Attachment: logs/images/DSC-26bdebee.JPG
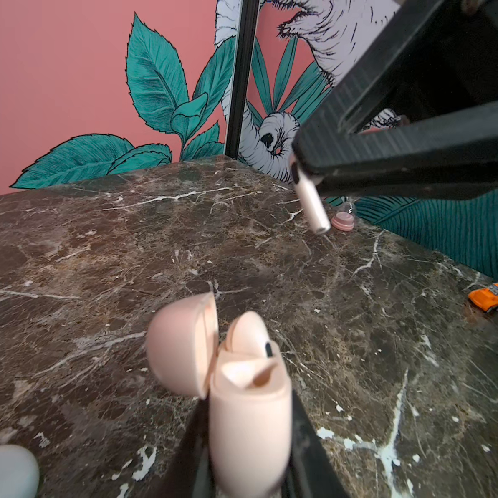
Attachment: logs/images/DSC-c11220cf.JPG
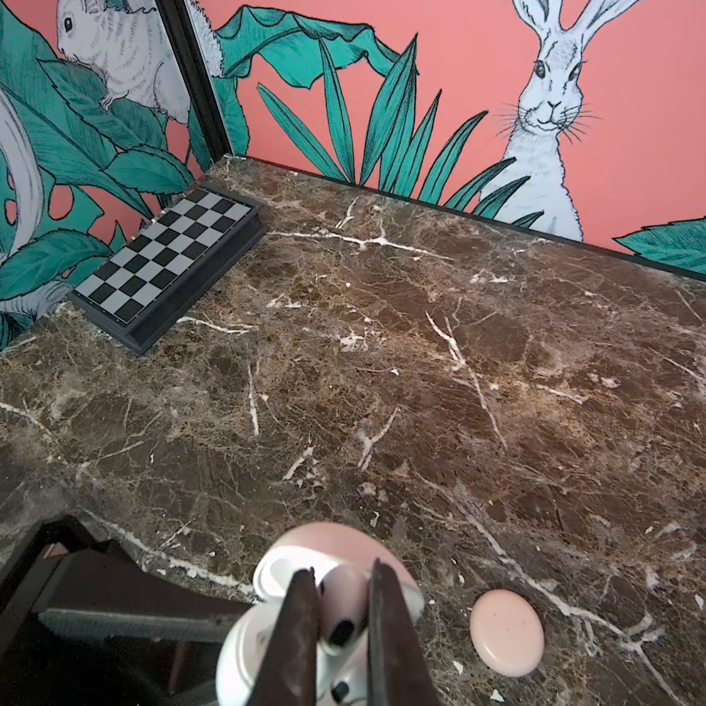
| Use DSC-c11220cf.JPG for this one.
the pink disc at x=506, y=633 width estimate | 0.049 m |
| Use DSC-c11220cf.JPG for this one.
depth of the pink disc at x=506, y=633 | 0.296 m |
